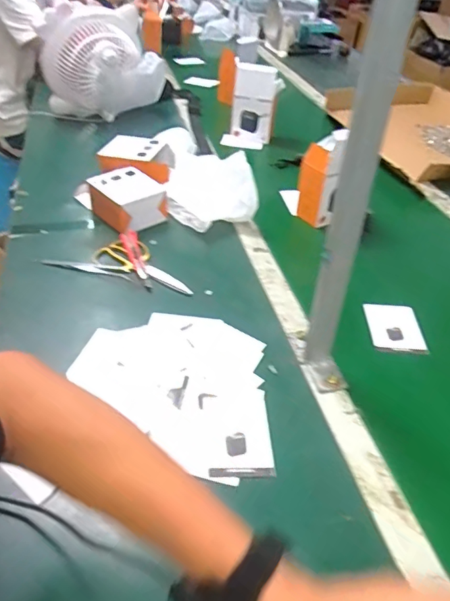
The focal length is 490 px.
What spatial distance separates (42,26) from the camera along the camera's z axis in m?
0.996

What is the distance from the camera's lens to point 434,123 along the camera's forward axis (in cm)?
130.3

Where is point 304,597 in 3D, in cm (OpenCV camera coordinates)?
(4.9, 18.5, 30.8)

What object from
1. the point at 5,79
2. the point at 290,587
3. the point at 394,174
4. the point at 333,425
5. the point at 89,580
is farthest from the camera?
the point at 5,79

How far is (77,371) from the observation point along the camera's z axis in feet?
1.969

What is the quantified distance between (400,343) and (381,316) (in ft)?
0.185

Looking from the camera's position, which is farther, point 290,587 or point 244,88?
point 244,88

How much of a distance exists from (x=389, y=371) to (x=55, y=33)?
0.939 meters

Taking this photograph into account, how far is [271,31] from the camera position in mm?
1769

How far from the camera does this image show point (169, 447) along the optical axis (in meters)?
0.529

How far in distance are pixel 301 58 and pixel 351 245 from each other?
1.607m

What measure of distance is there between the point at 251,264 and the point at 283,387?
256 millimetres

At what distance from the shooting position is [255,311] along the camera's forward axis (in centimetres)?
71.5

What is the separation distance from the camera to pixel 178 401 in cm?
56.8

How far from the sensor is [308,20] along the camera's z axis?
74.72 inches

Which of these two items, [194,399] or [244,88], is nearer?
[194,399]

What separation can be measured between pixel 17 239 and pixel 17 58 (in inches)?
35.23

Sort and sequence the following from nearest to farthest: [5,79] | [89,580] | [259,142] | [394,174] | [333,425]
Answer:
1. [89,580]
2. [333,425]
3. [394,174]
4. [259,142]
5. [5,79]

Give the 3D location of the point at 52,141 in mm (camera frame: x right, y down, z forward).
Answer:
(-424, -390, 1204)

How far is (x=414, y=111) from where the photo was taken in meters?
1.386

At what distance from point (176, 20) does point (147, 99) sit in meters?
0.761

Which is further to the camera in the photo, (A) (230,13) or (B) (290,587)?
(A) (230,13)

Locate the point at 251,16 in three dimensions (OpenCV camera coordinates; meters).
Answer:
(0.097, -1.055, 1.819)
